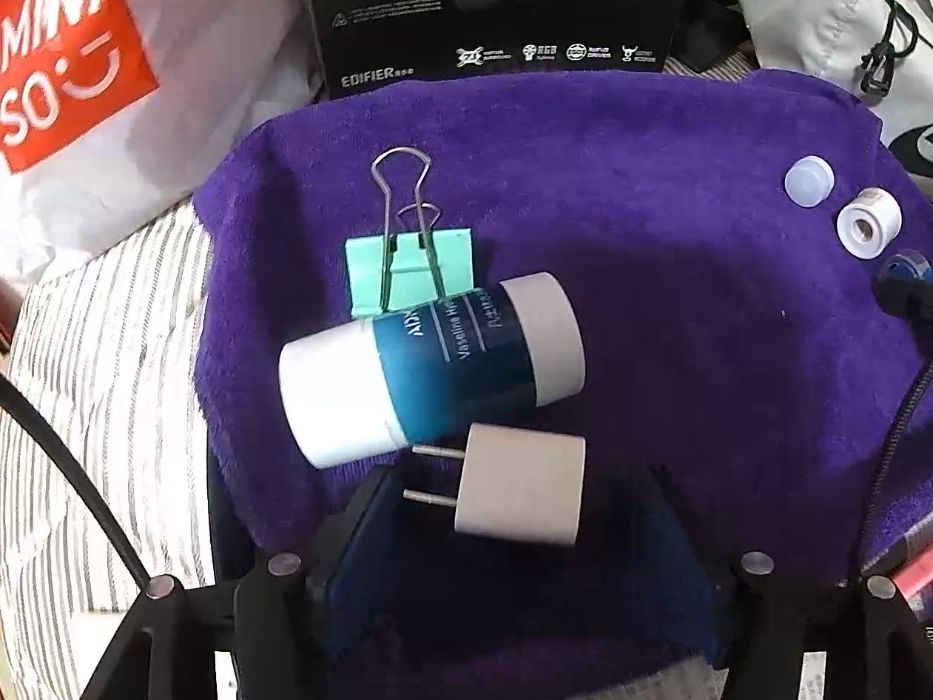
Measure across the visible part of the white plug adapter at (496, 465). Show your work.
Actual span ≈ 2.6 cm
Opposite edges: (488, 536), (501, 426)
Span in the image = sqrt((501 - 488)^2 + (536 - 426)^2) = 111 px
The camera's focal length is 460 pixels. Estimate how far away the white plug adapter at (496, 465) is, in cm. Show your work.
Depth = focal length * actual span / span in the image = 460 * 2.6 / 111 = 10.8 cm
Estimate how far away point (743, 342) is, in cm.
15.1
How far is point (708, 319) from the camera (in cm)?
15.4
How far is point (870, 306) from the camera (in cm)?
16.5
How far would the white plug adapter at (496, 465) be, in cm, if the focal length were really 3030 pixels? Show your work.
Depth = focal length * actual span / span in the image = 3030 * 2.6 / 111 = 71.0 cm
